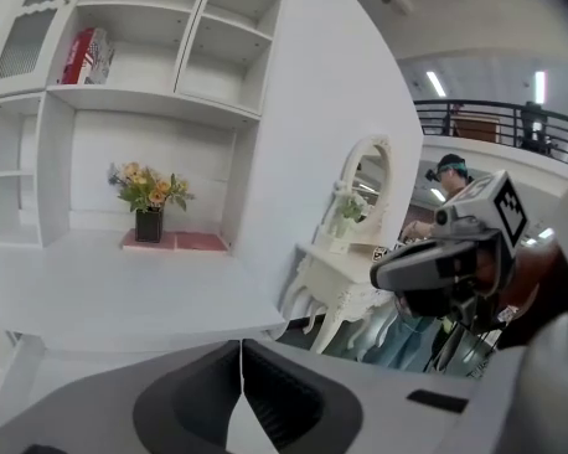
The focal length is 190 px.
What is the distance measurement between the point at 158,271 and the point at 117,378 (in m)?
0.491

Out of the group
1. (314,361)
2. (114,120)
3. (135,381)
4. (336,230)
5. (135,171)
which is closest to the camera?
(135,381)

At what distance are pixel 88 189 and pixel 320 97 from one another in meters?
1.223

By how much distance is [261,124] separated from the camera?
61.0 cm

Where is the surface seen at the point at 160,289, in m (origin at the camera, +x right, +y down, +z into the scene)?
(-0.297, 0.149, 0.372)

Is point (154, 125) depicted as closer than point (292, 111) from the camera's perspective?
Yes

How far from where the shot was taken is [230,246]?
721 millimetres

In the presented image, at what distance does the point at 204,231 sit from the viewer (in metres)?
0.823

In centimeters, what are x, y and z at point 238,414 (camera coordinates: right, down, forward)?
(-6.7, 35.7, 24.4)

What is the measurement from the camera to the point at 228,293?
0.454 m

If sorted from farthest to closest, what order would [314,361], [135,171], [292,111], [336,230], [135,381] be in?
[336,230] > [292,111] > [135,171] > [314,361] > [135,381]

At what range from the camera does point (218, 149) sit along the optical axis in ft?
2.542

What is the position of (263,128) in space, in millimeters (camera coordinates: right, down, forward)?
(-59, -341, 621)

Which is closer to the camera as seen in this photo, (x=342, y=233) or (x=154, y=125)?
(x=154, y=125)

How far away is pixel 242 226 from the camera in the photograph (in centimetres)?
68.0

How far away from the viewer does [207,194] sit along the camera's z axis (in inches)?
31.24

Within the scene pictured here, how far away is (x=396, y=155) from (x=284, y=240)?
4.098ft

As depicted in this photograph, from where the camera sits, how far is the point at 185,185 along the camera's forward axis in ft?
1.629

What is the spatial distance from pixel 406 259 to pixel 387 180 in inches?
60.72

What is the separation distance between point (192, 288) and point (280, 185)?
0.719 metres

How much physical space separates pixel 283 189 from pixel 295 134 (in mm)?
294

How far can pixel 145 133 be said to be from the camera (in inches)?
23.46

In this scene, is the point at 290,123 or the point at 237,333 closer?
the point at 237,333
